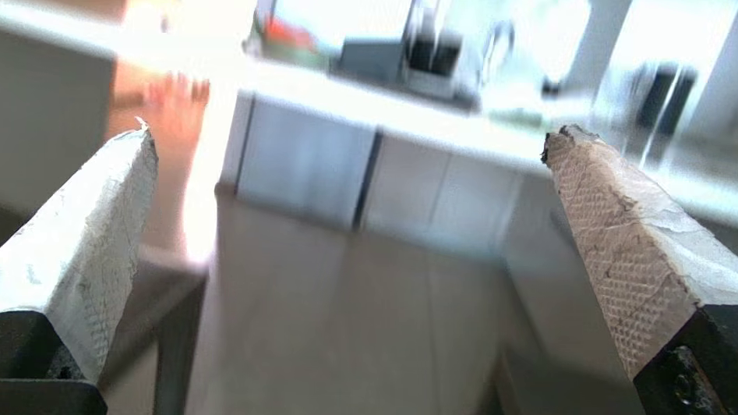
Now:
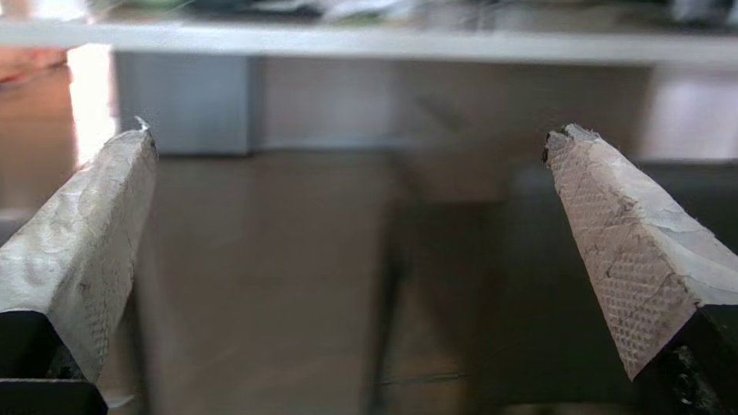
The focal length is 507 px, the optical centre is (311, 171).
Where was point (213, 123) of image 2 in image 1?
[322, 187]
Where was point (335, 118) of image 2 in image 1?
[449, 215]
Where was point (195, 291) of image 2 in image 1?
[255, 361]
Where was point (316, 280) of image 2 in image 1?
[388, 392]
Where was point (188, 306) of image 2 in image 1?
[243, 376]
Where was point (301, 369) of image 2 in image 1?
out of view
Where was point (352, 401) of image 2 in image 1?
out of view
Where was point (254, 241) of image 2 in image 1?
[331, 324]
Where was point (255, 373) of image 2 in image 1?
out of view
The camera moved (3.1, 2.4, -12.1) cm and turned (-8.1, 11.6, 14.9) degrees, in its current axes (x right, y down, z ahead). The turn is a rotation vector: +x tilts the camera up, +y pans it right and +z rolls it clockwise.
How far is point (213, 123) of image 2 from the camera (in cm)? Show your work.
Match in image 1: (322, 187)
Lens distortion: small
Without the rotation = (322, 187) rotated by (8.1, -11.6, -14.9) degrees = (214, 125)
Shift in y = 125 - 123 = 2 px, too small to triangulate
Depth by eye: about 252.4 cm
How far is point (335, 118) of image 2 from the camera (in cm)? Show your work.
Match in image 1: (449, 215)
Lens distortion: small
Without the rotation = (449, 215) rotated by (8.1, -11.6, -14.9) degrees = (341, 121)
Shift in x = 341 - 335 = 6 px, too small to triangulate
Depth by eye: about 265.3 cm
